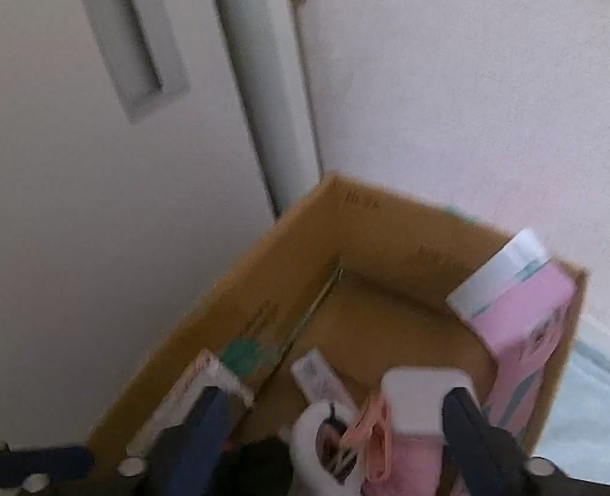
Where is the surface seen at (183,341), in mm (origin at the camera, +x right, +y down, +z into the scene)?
(-69, 51, 192)

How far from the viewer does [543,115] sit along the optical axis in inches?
6.22

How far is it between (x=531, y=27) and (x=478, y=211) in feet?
0.447

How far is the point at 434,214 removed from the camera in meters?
0.212

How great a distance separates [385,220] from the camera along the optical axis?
0.792 ft

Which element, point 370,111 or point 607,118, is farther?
point 370,111

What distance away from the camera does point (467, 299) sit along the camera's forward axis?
21.8 centimetres

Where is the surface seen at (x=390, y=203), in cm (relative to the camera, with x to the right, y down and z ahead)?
(5.5, -3.0, 23.0)

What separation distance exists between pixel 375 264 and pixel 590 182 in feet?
0.548

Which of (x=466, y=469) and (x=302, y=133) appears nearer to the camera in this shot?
(x=466, y=469)

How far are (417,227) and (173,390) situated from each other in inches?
7.08

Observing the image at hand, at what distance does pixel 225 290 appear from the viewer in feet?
0.688

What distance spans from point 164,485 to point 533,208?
0.235 m

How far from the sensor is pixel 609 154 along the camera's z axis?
0.446 ft

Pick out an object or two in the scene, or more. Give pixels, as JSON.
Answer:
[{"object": "open cardboard box", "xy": [286, 246]}, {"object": "grey wall plate", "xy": [121, 16]}, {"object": "white post", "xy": [262, 75]}]

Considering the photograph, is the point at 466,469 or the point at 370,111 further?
the point at 370,111

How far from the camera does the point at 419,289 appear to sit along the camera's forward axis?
261 mm

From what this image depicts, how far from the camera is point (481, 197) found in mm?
226
